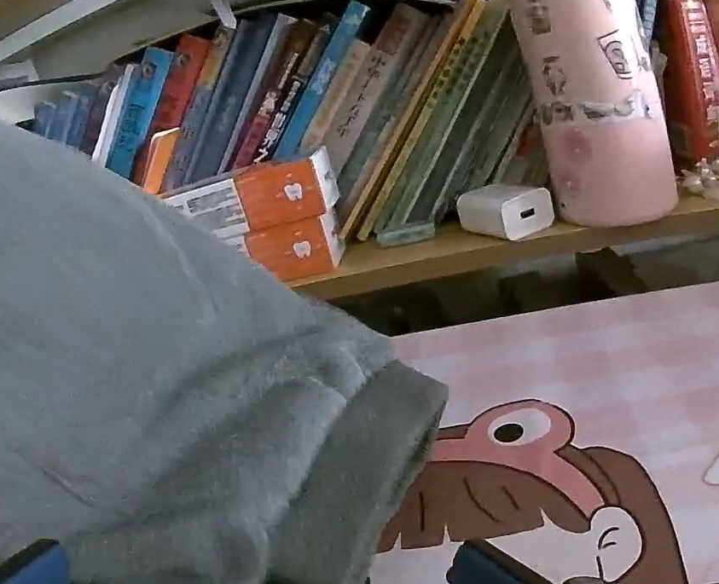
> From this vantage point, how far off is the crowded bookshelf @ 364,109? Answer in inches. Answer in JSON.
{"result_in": 17.8}
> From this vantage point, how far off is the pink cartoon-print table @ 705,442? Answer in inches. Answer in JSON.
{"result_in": 9.1}
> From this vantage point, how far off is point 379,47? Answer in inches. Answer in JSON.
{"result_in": 17.4}
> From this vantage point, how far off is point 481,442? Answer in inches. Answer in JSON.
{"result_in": 10.8}
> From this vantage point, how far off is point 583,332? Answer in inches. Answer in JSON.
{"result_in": 13.5}
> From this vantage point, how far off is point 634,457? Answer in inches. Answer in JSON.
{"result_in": 9.3}
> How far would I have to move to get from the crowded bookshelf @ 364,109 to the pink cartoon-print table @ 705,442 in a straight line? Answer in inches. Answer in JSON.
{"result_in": 12.7}
